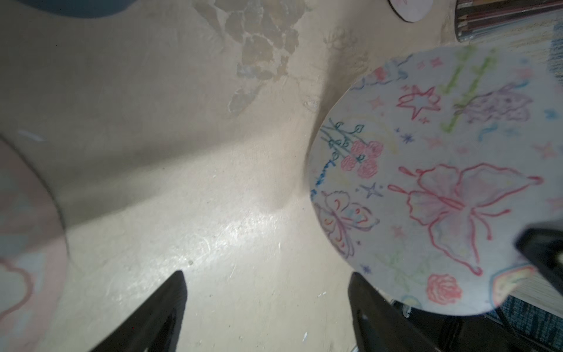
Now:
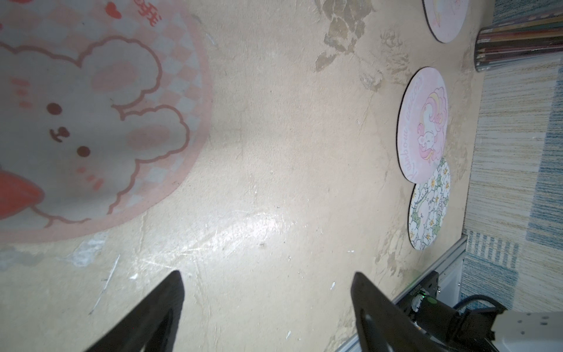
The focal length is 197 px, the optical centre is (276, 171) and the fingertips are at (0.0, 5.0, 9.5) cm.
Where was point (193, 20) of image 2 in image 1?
out of view
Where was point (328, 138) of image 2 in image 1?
[268, 191]
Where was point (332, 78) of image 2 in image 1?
[260, 118]
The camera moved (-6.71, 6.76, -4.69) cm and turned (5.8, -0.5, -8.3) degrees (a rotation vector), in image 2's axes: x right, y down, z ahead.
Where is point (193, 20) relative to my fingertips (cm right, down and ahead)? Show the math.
Same point in image 1: out of view, so can't triangulate
Estimated depth ≈ 13.8 cm
Right of the camera ≈ -5.8 cm
Down from the camera ≈ -9.9 cm
Offset = (right, down, depth) - fingertips = (-5.8, -9.9, 13.8) - (0.0, 5.0, 9.5) = (-5.8, -14.9, 4.3) cm
If I closed now, would that point be between the fingertips? no
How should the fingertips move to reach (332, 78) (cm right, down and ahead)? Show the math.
Same point in image 1: (260, 118)
Lens distortion: small
Corrected for the turn = (260, 118) rotated by (-5.8, 0.5, 8.3) degrees = (268, 137)
Shift in x = 268 - 332 = -64 px
Pixels from centre = 268 - 276 = -8 px
Depth = (focal length × move right - pixels from centre × move ahead) / shift = (197 × (-6.71) - (-8) × (-4.69)) / (-64) = (-1321.87 - 37.52) / (-64) = -1359.39 / (-64) = 21.2 cm
Right of the camera ≈ 6.1 cm
Down from the camera ≈ -9.4 cm
Offset = (right, down, depth) - fingertips = (6.1, -9.4, 21.2) - (0.0, 5.0, 9.5) = (6.1, -14.4, 11.7) cm
If I closed now, would that point be between the fingertips? no
